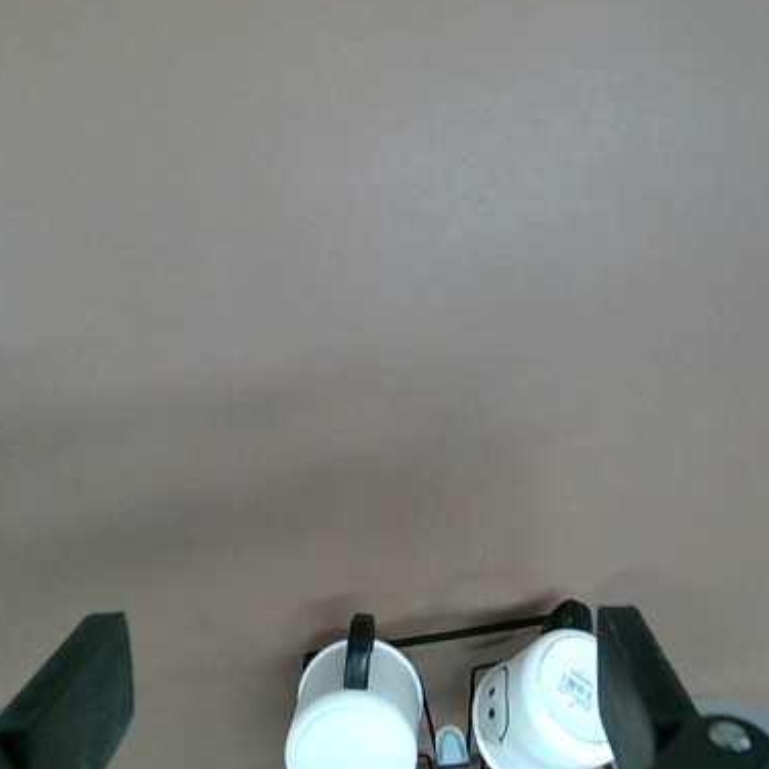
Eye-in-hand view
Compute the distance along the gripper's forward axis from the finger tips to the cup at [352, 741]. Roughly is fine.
32 cm

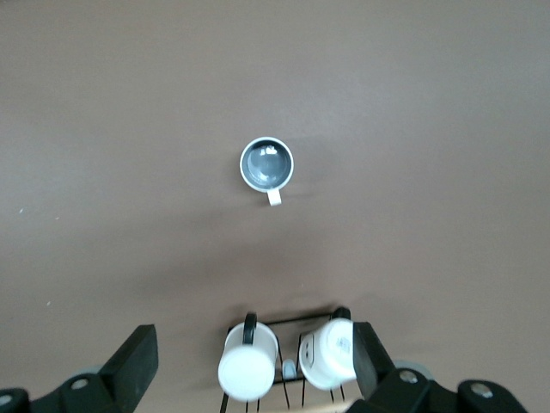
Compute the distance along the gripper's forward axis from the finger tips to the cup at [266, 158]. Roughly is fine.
43 cm

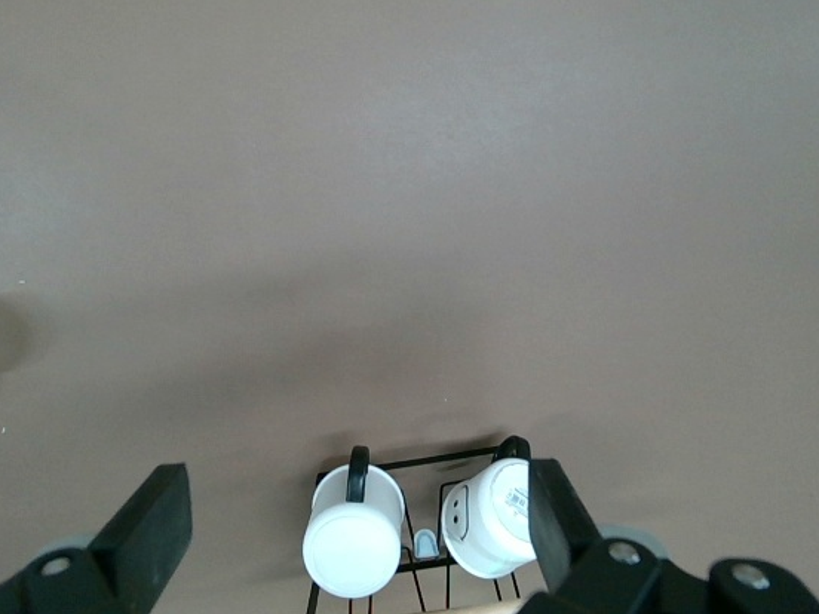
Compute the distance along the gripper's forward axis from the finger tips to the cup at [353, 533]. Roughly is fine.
31 cm

